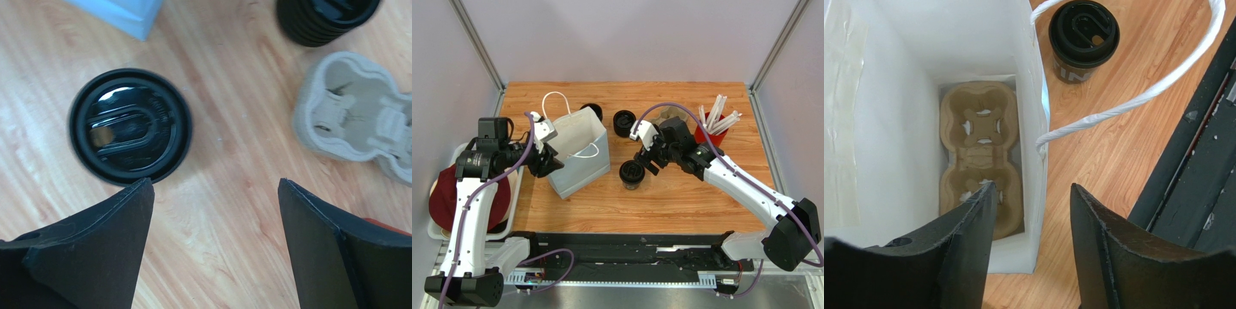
Q: Does the lidded takeout coffee near <129, 125> lie beyond 0.4 meters of the camera? Reply YES or NO.
A: NO
Q: Is the bench near <229, 257> nearer than 0.7 meters to the camera or not? Reply YES or NO.
A: YES
Q: Checking: how far is the bench near <229, 257> from the lidded takeout coffee near <129, 125>, in m? Digits only.
A: 0.212
